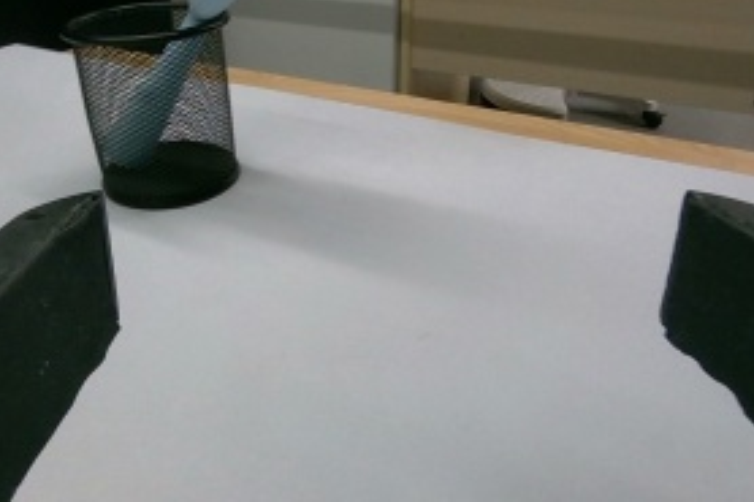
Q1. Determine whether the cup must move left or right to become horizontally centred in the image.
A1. right

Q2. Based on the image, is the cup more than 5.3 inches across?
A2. No

